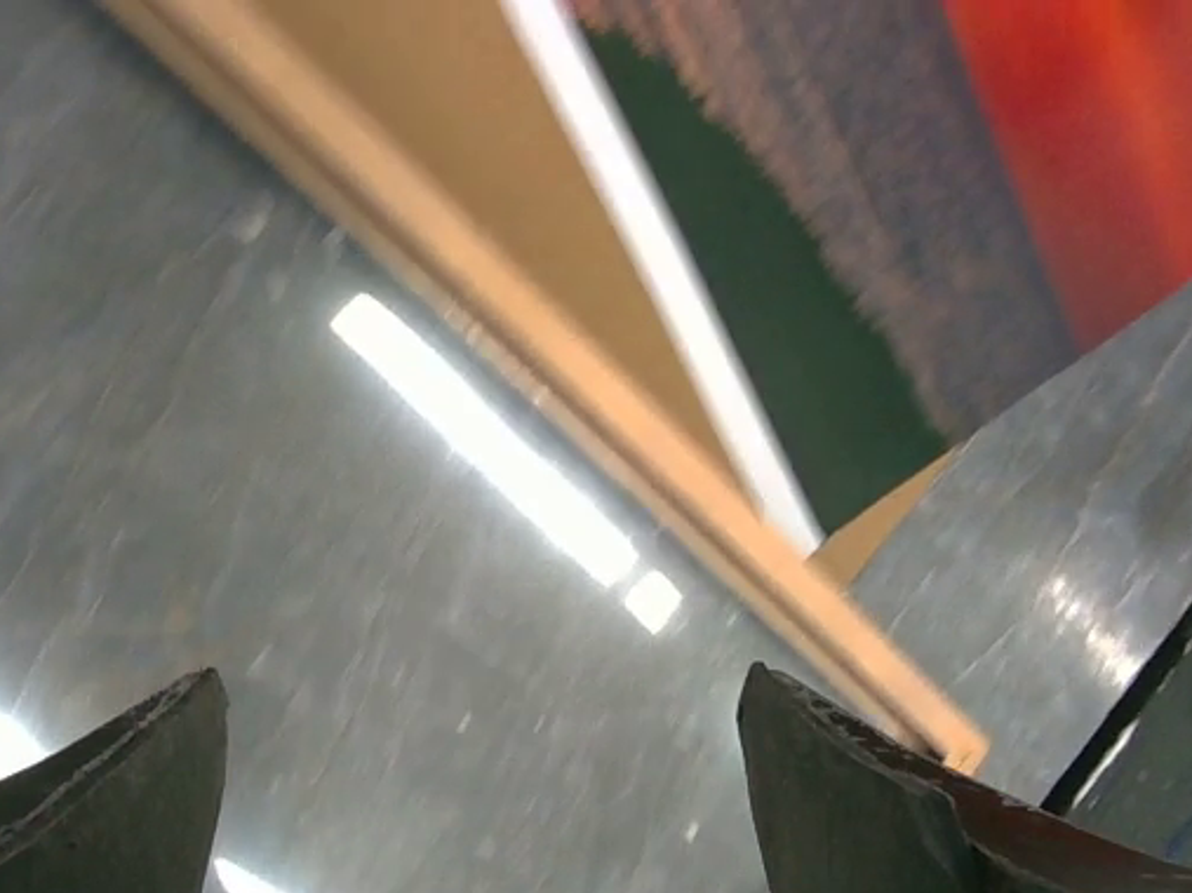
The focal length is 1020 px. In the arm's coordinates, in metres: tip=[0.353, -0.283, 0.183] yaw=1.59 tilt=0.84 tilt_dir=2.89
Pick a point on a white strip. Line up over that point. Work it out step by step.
White strip: pixel (560, 59)
Spot straight below the gripper: (330, 585)
Offset right in the picture ≈ 0.072 m
Offset up in the picture ≈ 0.162 m
Picture right, in the arm's axes = (cos(yaw), sin(yaw)) = (cos(1.59), sin(1.59)) = (-0.019, 1.000)
Picture up, in the arm's axes = (-sin(yaw), cos(yaw)) = (-1.000, -0.019)
Move = offset right * picture right + offset up * picture up = 0.072 * (-0.019, 1.000) + 0.162 * (-1.000, -0.019) = (-0.163, 0.069) m
New position = tip + move = (0.353, -0.283) + (-0.163, 0.069) = (0.190, -0.214) m
Distance to move = sqrt((-0.163)^2 + 0.069^2) = 0.177 m
Lined up before the move (within 0.02 m)? 0.177 >= 0.02, so no
